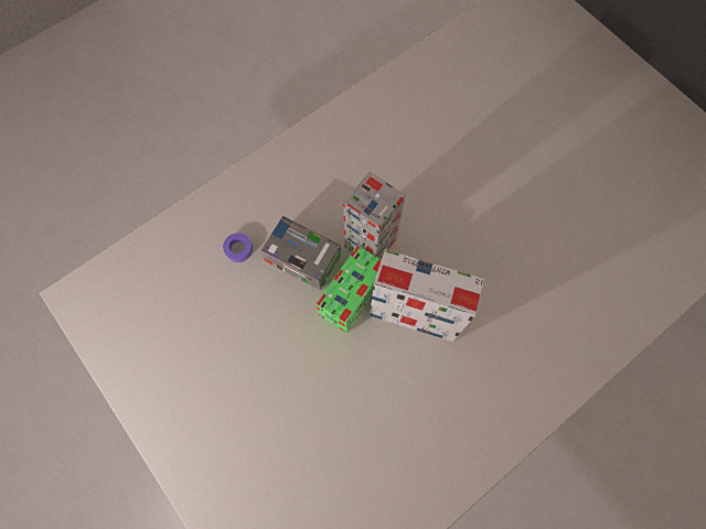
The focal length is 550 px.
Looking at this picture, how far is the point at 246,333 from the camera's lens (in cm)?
102.2

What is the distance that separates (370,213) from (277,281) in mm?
270

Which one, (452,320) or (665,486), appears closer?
(452,320)

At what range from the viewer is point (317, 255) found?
1011 mm

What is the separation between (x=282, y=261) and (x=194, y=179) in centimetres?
116.2

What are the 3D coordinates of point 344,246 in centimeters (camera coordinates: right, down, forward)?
(-1.6, -3.6, 107.3)

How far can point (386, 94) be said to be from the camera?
1.196 m

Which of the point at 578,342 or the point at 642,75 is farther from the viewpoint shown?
the point at 642,75

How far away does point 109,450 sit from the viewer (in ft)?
5.635

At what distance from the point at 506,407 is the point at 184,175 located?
150.2 cm

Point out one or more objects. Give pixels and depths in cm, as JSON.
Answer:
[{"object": "box", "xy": [372, 215], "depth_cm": 88.2}]

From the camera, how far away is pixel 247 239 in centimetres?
106.3

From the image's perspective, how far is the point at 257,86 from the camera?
2.164 m

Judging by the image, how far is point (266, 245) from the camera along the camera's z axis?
101.8 centimetres

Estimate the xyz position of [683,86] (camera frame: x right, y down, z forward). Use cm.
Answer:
(71.5, -38.5, 118.9)

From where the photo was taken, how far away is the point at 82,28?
225.6 centimetres

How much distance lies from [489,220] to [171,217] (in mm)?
635

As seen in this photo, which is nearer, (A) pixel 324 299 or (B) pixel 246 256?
(A) pixel 324 299
